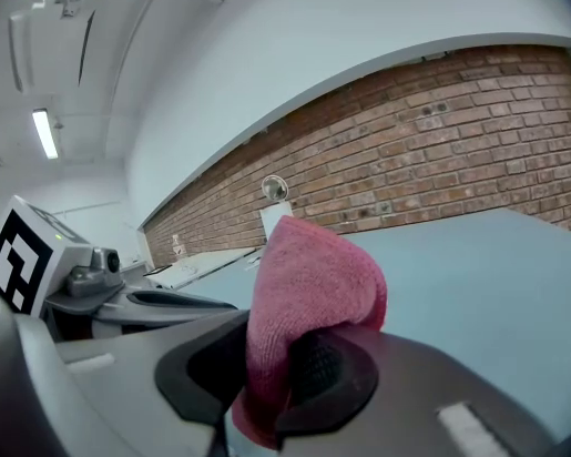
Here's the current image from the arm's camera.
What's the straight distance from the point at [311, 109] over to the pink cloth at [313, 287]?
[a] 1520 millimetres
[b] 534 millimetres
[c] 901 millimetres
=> c
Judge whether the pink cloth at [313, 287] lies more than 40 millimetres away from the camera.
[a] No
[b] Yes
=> b
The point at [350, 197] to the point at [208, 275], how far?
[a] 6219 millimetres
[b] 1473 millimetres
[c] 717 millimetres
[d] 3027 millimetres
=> c
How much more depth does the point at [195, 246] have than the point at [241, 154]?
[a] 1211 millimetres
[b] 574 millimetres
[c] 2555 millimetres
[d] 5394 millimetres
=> b
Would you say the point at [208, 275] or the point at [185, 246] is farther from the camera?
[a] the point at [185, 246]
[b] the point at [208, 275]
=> a
